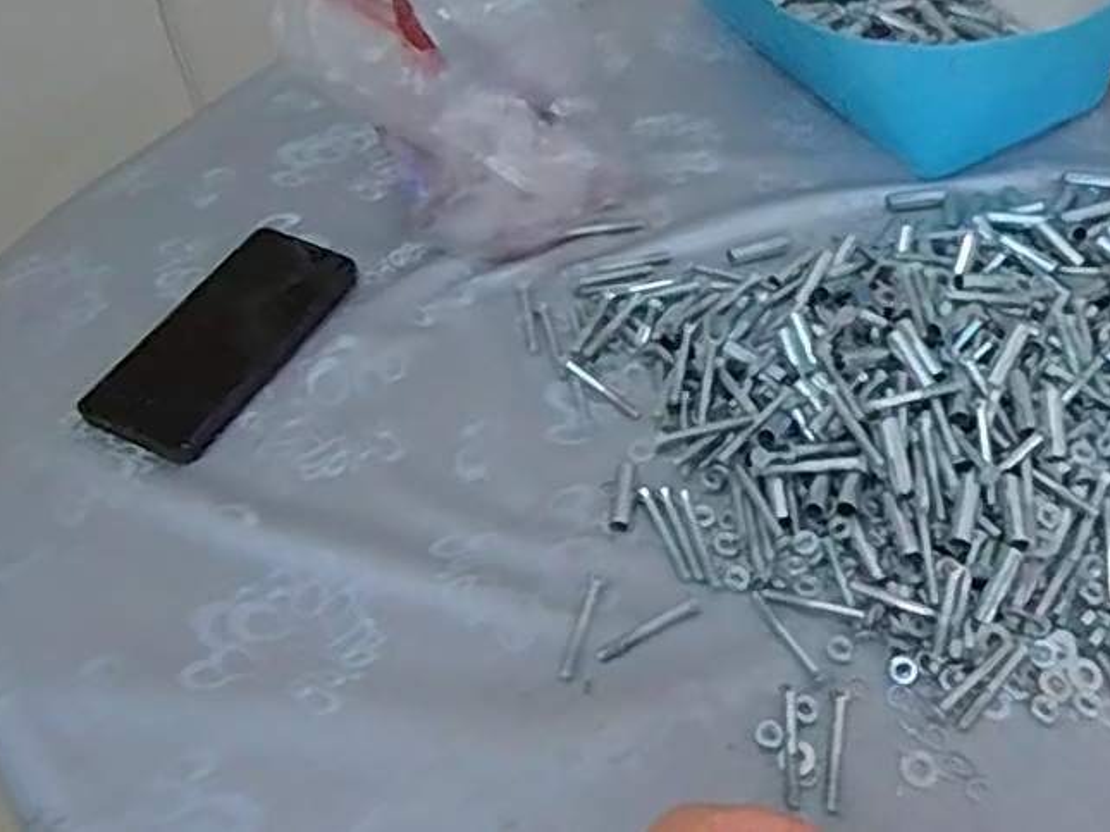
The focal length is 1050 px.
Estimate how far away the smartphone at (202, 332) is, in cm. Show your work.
Opposite edges: (127, 442), (322, 246)
True size across the line of sight ~ 16.0 cm
Size in the image = sqrt((322 - 127)**2 + (442 - 246)**2) = 276 px
Distance = focal length * true size / size in the image = 1050 * 16.0 / 276 = 60.9 cm
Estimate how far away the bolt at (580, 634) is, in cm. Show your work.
Opposite edges: (597, 575), (564, 681)
True size across the line of sight ~ 5.4 cm
Size in the image = sqrt((597 - 564)**2 + (681 - 575)**2) = 111 px
Distance = focal length * true size / size in the image = 1050 * 5.4 / 111 = 51.1 cm
